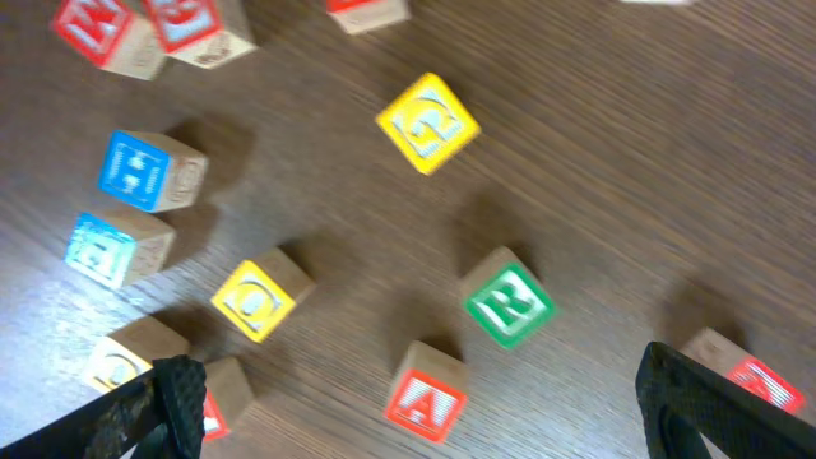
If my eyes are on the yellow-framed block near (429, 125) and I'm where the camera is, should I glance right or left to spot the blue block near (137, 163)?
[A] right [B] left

[B] left

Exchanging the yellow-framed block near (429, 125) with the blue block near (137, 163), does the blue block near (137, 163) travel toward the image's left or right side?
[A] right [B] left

[A] right

